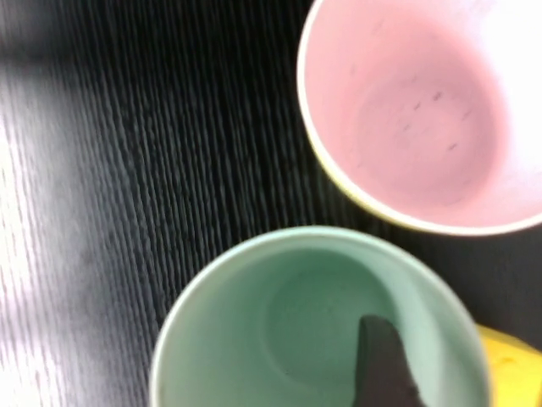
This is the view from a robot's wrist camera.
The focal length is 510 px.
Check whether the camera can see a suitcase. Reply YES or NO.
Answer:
NO.
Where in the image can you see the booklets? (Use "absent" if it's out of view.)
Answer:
absent
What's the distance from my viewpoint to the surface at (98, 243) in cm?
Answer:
24.0 cm.
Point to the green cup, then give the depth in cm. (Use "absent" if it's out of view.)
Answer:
(288, 322), 21.8 cm
